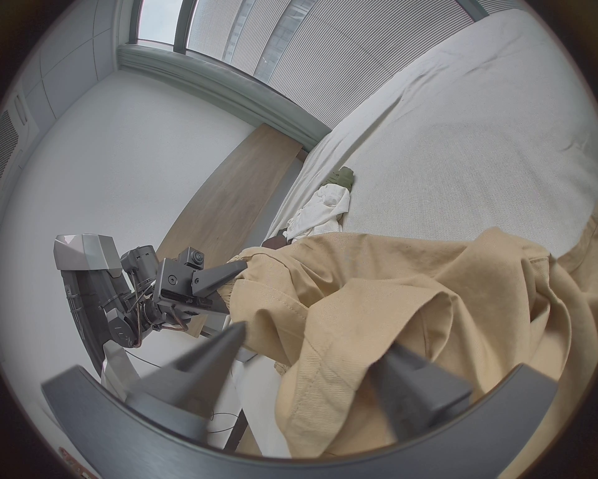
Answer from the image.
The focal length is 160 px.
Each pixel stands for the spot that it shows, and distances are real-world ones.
Could you work out the distance between the point at 379,268 and the point at 247,181?
98.1 centimetres
What's the depth of the point at 247,181 in this frame?
95.7 centimetres
Camera-to-point at 262,235 range?
93.9 centimetres
From the camera, how far is the point at 239,278?
14.9 centimetres
Would the point at 379,268 be farther from the viewpoint than the point at 284,274? Return a boolean.
true
I'd like the distance from the camera to the point at 310,97.
93.3 centimetres
Estimate the camera's range to the point at 208,303.
16.9 centimetres
what's the real distance the point at 239,278 to the point at 262,235
80.8 centimetres
